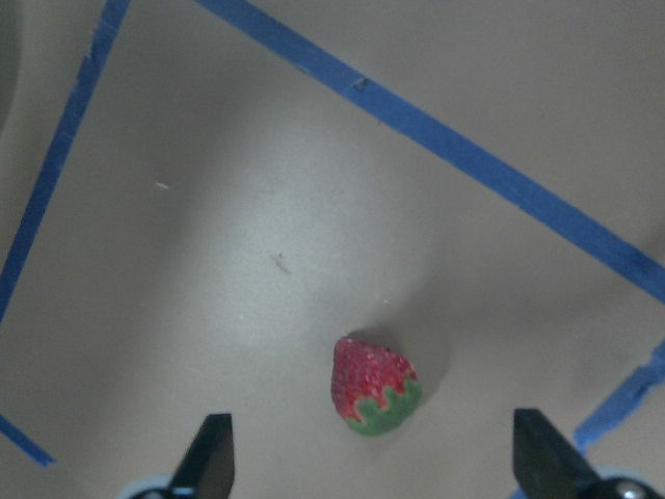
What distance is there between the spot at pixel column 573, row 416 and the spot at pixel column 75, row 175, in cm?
21.9 cm
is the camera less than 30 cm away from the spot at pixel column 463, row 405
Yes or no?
yes
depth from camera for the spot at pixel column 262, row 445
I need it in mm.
207 mm
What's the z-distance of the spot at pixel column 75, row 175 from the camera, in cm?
20.6 cm
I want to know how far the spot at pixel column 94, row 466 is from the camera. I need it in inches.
9.3 in
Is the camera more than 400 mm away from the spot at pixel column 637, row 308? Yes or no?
no
